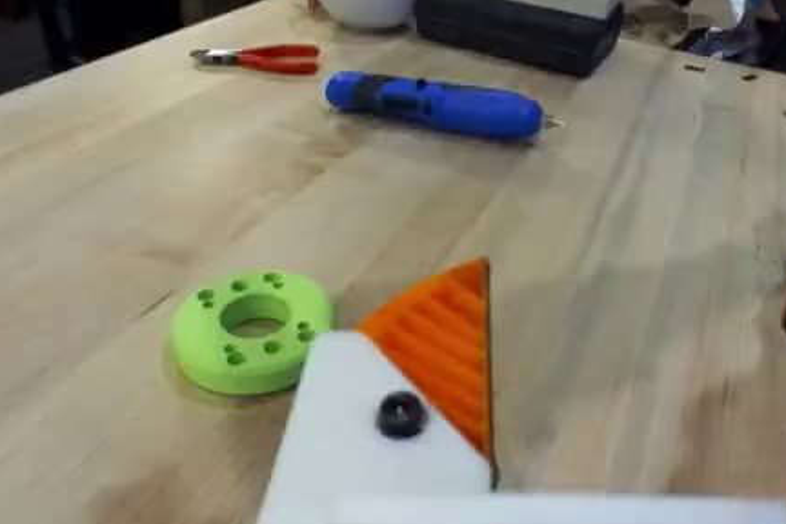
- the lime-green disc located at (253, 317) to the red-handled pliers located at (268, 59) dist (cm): 42.6
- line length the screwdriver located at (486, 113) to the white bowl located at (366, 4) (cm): 29.6
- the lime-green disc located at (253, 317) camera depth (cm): 39.4
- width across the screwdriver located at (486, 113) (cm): 4.3
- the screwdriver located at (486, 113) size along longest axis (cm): 23.4
